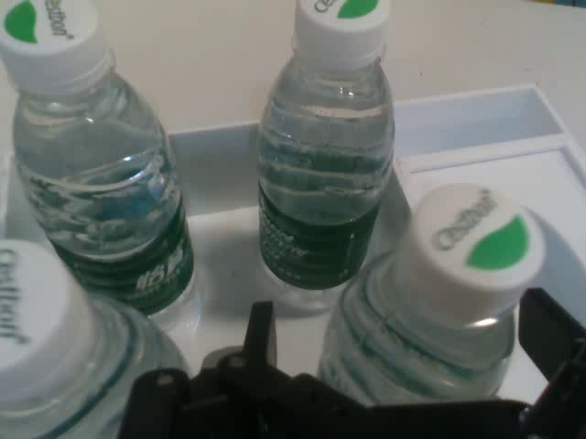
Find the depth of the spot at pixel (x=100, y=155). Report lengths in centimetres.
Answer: About 19.4cm.
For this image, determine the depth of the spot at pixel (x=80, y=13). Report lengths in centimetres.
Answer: About 16.9cm.
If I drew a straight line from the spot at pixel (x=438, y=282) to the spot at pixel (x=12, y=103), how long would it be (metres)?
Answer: About 0.374m.
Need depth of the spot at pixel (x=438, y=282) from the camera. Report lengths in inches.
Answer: About 5.1in.
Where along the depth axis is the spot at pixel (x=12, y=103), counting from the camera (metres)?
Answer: About 0.403m.
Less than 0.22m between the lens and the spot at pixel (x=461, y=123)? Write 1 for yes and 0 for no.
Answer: 0
